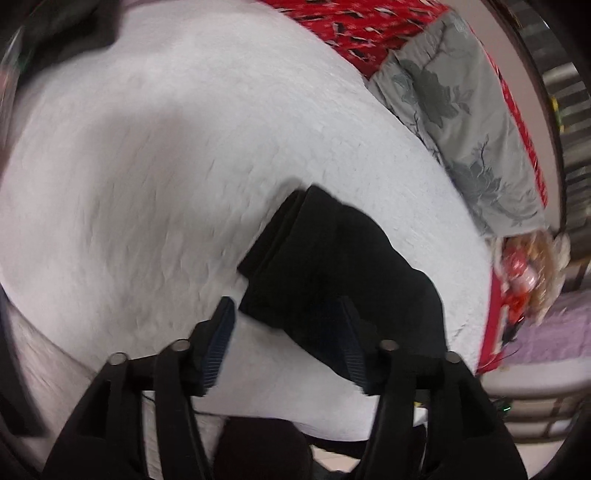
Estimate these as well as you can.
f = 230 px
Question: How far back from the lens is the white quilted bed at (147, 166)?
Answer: Around 14 centimetres.

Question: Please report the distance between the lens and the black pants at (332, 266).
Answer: Around 17 centimetres.

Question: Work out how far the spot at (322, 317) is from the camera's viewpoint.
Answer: Around 16 centimetres.

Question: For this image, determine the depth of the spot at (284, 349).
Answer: Around 17 centimetres.

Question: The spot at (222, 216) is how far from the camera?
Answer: Around 16 centimetres.

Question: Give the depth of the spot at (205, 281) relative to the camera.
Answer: Around 15 centimetres.

